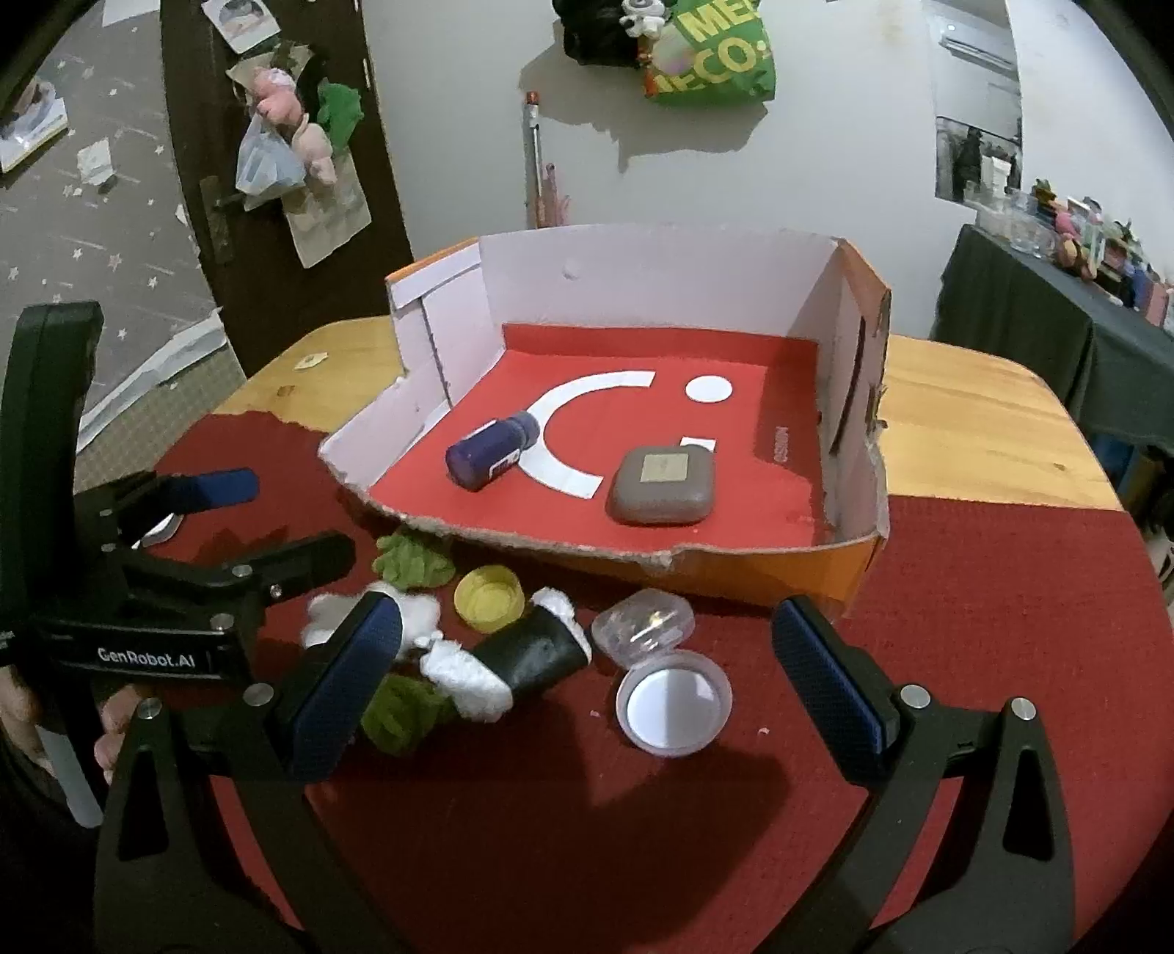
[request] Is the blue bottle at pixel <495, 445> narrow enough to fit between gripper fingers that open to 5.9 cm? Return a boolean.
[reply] True
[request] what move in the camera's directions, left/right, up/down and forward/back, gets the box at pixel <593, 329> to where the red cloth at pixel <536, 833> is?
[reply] Left 2.4 cm, down 23.5 cm, back 22.6 cm.
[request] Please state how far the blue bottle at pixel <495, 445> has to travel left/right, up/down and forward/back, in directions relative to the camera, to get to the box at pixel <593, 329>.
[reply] Right 5.6 cm, up 9.6 cm, forward 9.9 cm.
